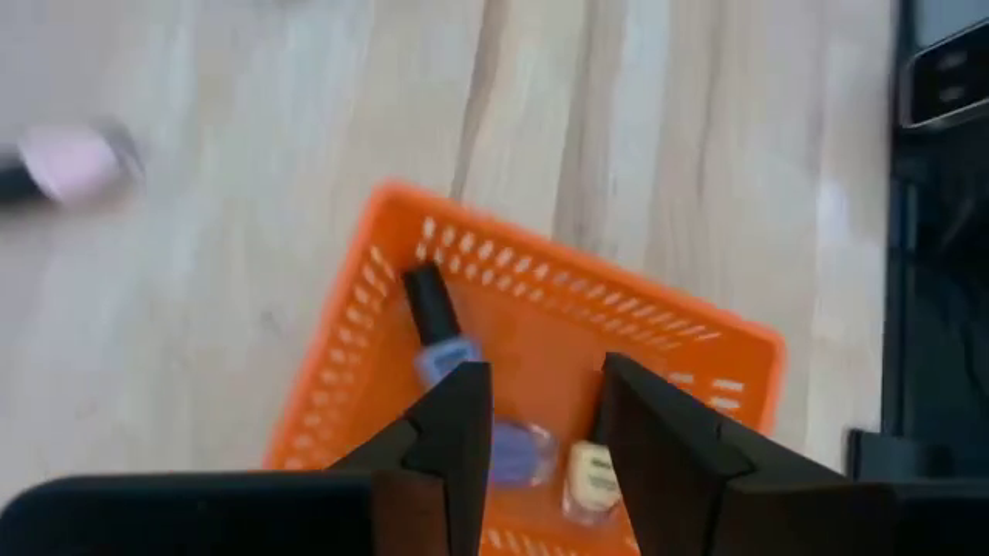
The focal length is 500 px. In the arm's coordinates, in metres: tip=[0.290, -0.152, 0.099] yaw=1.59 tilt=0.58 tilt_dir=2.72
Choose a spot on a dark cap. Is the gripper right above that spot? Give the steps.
Dark cap: pixel (441, 335)
Spot straight below the gripper: (459, 371)
Offset right in the picture ≈ -0.011 m
Offset up in the picture ≈ 0.013 m
Picture right, in the arm's axes = (cos(yaw), sin(yaw)) = (cos(1.59), sin(1.59)) = (-0.019, 1.000)
Picture up, in the arm's axes = (-sin(yaw), cos(yaw)) = (-1.000, -0.019)
Move = offset right · picture right + offset up · picture up = -0.011 · (-0.019, 1.000) + 0.013 · (-1.000, -0.019) = (-0.013, -0.011) m
New position = tip + move = (0.290, -0.152) + (-0.013, -0.011) = (0.277, -0.163) m
Length of the move = √((-0.013)² + (-0.011)²) = 0.017 m
Lined up (within 0.02 m)? 0.017 < 0.02, so yes
